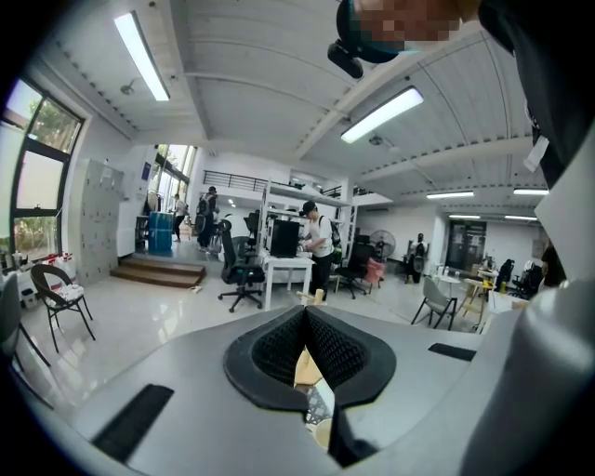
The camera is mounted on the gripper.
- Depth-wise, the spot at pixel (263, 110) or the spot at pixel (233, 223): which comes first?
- Of the two, the spot at pixel (263, 110) and the spot at pixel (233, 223), the one nearest the camera is the spot at pixel (263, 110).
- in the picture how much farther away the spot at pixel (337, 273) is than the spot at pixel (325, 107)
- The distance from the camera to the spot at pixel (337, 273) exceeds that to the spot at pixel (325, 107) by 1.14 m.
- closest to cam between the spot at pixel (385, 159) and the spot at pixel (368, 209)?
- In the depth comparison of the spot at pixel (385, 159) and the spot at pixel (368, 209), the closer one is the spot at pixel (385, 159).
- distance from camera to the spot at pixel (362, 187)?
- The distance from the camera to the spot at pixel (362, 187) is 3.76 m.
